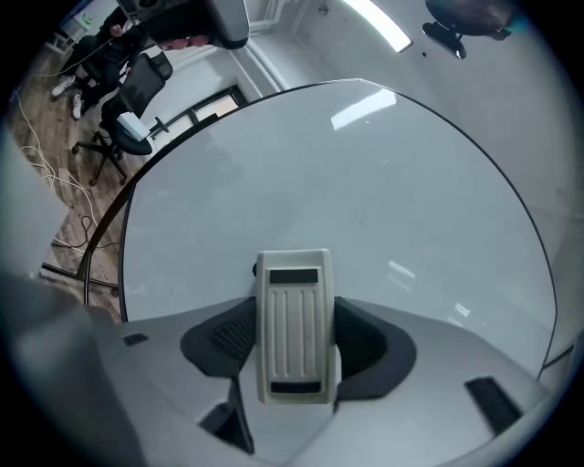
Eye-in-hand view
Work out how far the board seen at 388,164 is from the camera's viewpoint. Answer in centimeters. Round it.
15
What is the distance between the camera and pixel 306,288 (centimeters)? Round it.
9
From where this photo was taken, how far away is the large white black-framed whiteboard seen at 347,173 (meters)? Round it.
0.15
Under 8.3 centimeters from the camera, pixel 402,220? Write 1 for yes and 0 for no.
0
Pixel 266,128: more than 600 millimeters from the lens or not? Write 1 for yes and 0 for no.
0
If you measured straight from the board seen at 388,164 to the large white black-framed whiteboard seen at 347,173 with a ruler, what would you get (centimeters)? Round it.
6
